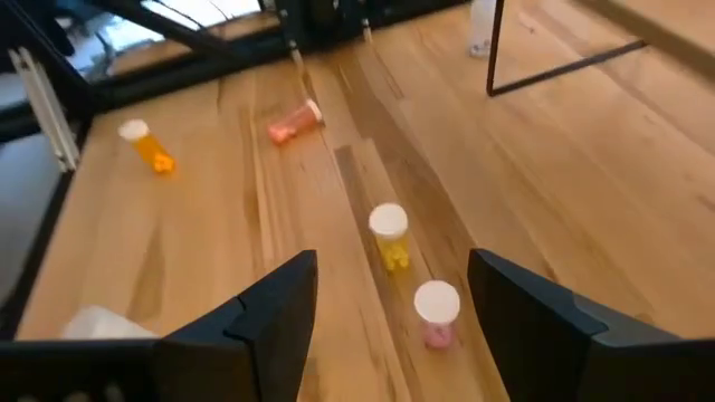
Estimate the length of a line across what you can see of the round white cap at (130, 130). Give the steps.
Real span ~ 3.2 cm
Endpoints: (118, 130), (148, 130)
Apparent span = 148 - 118 = 30 px
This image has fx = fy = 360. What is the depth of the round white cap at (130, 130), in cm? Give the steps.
Distance = focal length * real span / apparent span = 360 * 3.2 / 30 = 38.4 cm
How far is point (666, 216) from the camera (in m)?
0.28
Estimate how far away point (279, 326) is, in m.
0.07
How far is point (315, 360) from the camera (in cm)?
26.2
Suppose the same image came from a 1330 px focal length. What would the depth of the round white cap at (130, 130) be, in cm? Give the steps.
Distance = focal length * real span / apparent span = 1330 * 3.2 / 30 = 141.9 cm
